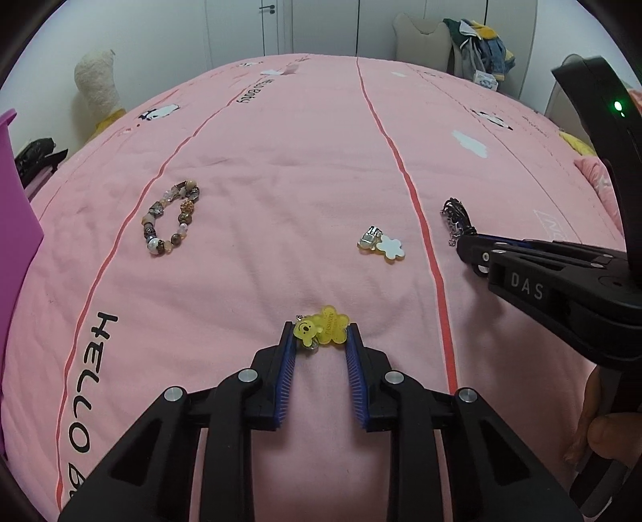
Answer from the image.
proximity winner pixel (297, 467) vs pixel (398, 277):
pixel (297, 467)
pixel (434, 104) camera depth (centimetres):
39.4
farther of pixel (335, 244) and pixel (326, 391):
pixel (335, 244)
point-to-point distance pixel (240, 387)–pixel (335, 244) (centimetres):
10.5
depth reading for pixel (240, 387) (centimetres):
7.1
